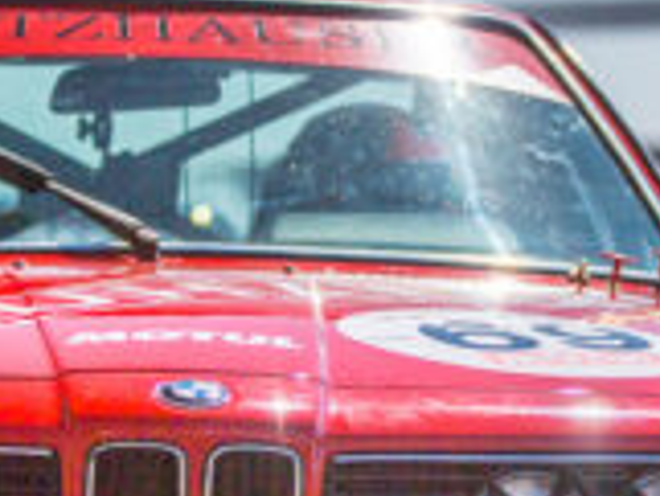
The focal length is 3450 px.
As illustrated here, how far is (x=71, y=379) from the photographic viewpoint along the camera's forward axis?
13.4 ft

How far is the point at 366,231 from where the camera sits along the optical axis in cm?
523

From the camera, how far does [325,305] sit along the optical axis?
4516mm

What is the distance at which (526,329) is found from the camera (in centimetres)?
450

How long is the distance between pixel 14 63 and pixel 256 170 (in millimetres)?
441

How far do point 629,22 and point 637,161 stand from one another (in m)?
35.1

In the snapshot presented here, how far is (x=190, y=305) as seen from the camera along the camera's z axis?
4.45m

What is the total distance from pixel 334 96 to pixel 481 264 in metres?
0.53

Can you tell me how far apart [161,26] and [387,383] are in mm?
1593

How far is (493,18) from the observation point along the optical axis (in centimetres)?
575

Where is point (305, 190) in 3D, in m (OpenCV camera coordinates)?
(-0.04, -0.09, 5.32)

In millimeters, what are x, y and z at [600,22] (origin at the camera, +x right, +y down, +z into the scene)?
(3180, -2655, 40448)

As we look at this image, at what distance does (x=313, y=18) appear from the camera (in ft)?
18.5

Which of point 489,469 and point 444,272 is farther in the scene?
point 444,272

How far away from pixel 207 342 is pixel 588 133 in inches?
59.2

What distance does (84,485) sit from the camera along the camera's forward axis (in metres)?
4.02

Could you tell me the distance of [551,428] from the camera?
410 cm

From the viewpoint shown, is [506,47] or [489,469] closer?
[489,469]

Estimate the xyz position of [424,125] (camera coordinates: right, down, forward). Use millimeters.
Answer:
(148, -194, 5431)

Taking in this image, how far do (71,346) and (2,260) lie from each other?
799mm
